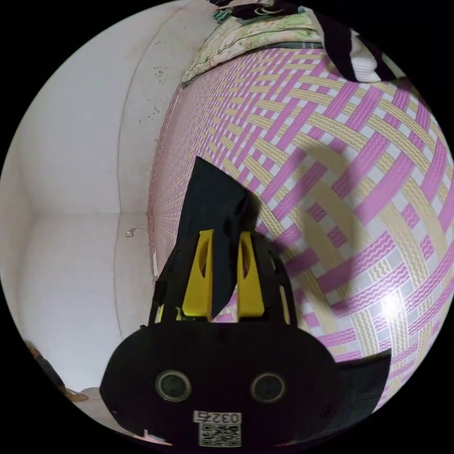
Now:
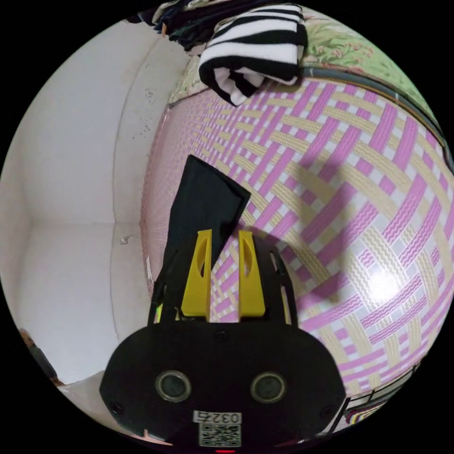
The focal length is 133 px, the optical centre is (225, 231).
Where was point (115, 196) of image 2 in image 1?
[121, 186]
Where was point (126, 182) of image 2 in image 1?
[132, 170]
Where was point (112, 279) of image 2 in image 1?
[116, 272]
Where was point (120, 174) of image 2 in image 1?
[126, 162]
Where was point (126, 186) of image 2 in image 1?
[132, 174]
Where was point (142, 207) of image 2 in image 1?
[149, 197]
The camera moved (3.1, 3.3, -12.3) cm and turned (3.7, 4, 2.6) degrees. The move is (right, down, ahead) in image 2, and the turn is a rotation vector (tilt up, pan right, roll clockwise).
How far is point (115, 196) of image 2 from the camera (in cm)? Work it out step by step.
In image 1: (121, 186)
Lens distortion: too large to triangulate
Estimated depth ~ 148.8 cm
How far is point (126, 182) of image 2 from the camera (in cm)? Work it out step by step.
In image 1: (132, 170)
Lens distortion: too large to triangulate
Estimated depth ~ 143.2 cm
